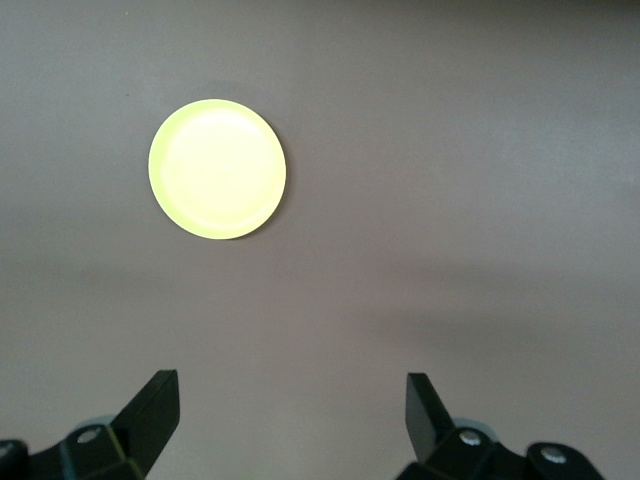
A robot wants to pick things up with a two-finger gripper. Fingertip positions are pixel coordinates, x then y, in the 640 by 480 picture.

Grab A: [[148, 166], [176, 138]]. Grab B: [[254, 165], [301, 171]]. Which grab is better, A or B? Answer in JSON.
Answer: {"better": "B", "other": "slips"}

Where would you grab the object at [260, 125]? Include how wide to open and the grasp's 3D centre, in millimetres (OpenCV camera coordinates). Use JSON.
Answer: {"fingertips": [[142, 150], [182, 154]], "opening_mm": 56, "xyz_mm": [-219, -122, 527]}

